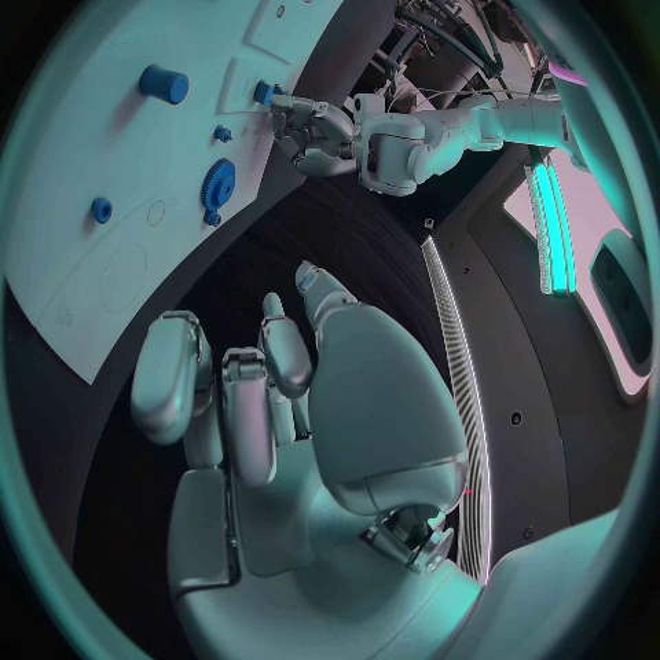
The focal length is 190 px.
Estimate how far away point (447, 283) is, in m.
1.956
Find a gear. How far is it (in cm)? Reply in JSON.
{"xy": [219, 179], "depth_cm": 18.2}
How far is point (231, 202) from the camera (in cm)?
26.8
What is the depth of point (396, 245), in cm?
199.4
